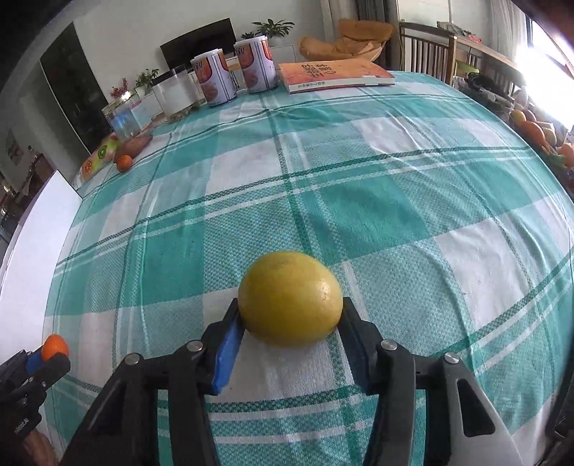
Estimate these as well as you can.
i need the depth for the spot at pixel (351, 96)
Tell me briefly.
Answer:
Measured from the camera, the spot at pixel (351, 96) is 280 mm away.
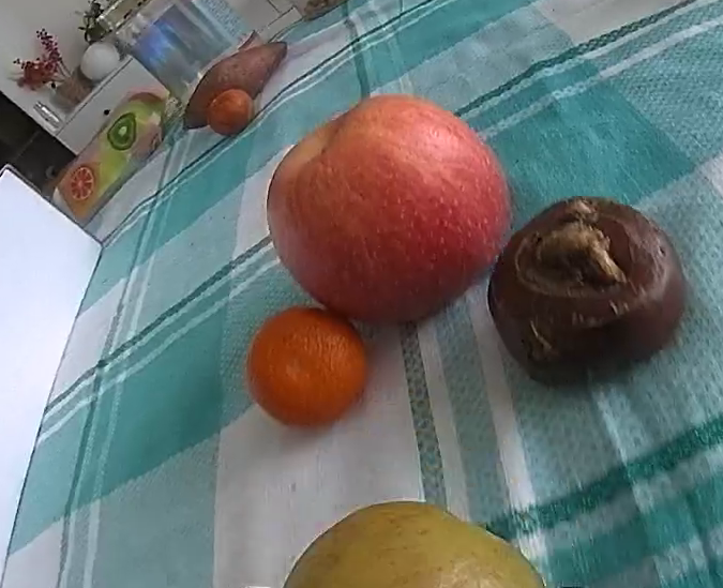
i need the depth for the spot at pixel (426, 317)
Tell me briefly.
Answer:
Measured from the camera, the spot at pixel (426, 317) is 192 mm away.
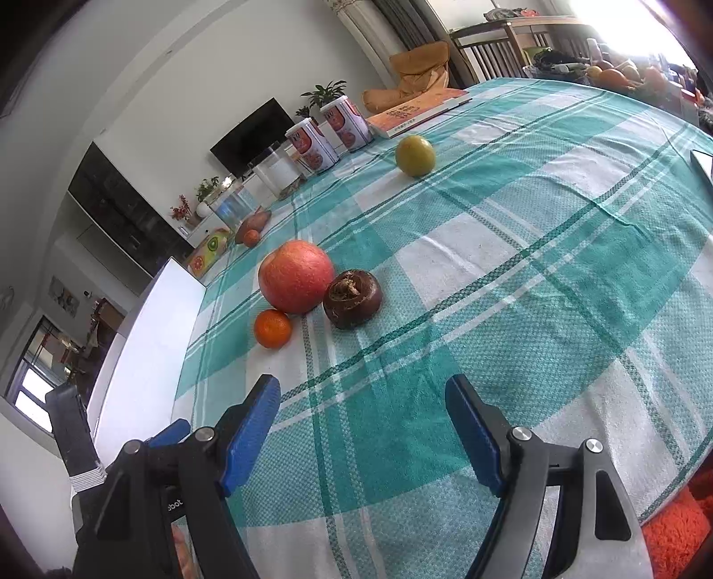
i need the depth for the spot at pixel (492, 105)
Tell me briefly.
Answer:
Measured from the camera, the spot at pixel (492, 105) is 339 mm away.
